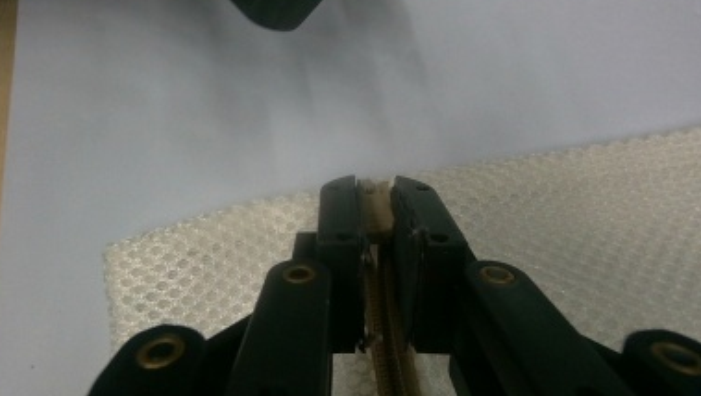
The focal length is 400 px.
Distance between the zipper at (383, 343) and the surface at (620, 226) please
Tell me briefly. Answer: approx 3.3 in
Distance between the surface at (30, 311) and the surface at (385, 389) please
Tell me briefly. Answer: approx 4.4 in
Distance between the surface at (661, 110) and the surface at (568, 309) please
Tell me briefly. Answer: approx 3.3 in
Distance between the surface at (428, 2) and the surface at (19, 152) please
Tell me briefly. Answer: approx 6.4 in
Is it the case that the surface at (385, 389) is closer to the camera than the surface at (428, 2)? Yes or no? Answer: Yes
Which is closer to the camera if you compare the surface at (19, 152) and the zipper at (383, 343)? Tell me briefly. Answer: The zipper at (383, 343) is nearer.
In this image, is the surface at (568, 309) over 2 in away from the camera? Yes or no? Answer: Yes
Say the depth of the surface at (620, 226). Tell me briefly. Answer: Its depth is about 4.8 in.
